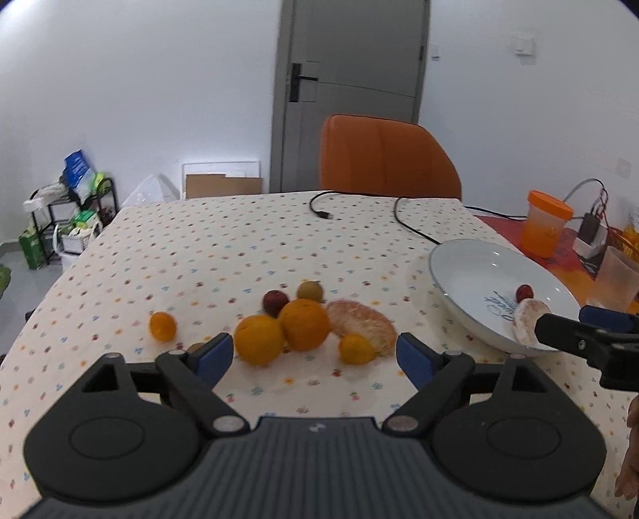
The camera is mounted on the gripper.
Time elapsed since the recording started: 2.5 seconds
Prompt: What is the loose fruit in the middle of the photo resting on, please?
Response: It is resting on a table covered with a spotted cloth.

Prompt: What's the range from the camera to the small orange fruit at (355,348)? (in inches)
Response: Approx. 8.7 inches.

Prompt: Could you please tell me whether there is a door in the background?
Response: Yes, there is a door in the background.

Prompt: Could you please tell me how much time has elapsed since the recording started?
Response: 2.5 seconds have elapsed since the recording started.

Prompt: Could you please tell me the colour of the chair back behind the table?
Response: Orange-brown

